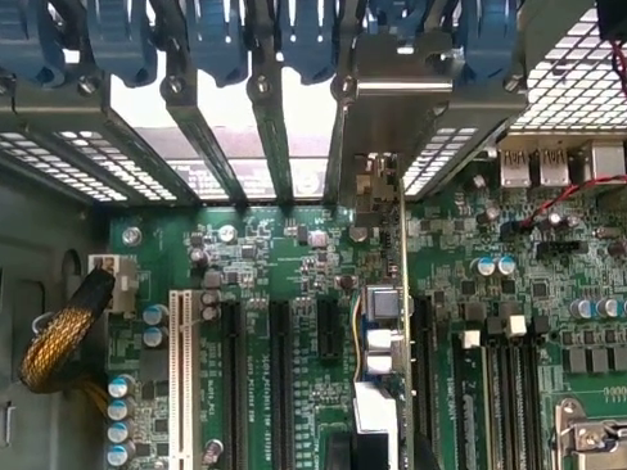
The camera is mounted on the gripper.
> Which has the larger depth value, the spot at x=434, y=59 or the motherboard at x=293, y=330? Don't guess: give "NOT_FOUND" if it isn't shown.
The motherboard at x=293, y=330
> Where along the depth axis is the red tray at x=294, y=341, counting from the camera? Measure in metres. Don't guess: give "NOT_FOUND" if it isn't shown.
NOT_FOUND
